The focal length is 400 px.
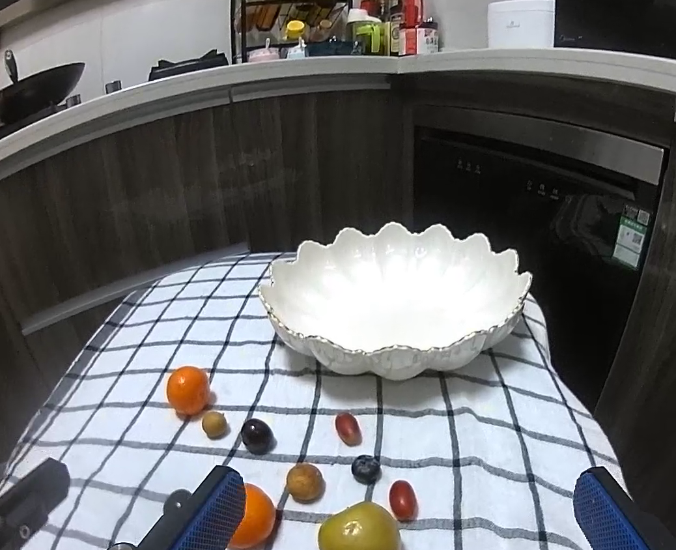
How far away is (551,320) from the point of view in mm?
623

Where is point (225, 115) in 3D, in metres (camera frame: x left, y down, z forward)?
(0.239, -0.334, 0.763)

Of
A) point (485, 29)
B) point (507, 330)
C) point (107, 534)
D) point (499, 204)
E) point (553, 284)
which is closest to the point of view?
point (107, 534)

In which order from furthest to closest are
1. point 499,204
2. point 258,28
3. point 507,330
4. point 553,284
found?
point 258,28
point 499,204
point 553,284
point 507,330

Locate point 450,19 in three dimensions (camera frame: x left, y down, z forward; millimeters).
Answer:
(-255, -698, 885)

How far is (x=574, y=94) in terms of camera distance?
18.57 inches

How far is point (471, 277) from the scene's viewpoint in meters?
0.475

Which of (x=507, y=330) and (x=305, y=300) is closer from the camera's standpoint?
(x=507, y=330)

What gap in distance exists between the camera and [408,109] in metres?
0.888

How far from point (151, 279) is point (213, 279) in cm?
30.1

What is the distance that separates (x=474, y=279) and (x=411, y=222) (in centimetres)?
54.8

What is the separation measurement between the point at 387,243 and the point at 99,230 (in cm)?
60.7

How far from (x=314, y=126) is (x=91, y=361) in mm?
641

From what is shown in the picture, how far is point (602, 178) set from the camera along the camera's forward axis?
18.40 inches

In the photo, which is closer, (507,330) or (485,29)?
(507,330)

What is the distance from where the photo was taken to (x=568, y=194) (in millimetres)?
531

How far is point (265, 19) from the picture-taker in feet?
3.513

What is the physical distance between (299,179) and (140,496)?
73.2 cm

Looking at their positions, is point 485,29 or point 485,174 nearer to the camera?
point 485,174

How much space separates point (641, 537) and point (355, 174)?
36.42 inches

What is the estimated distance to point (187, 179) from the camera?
2.572 feet

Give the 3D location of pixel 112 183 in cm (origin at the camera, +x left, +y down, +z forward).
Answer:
(46.5, -20.4, 71.7)

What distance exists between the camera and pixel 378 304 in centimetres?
48.4
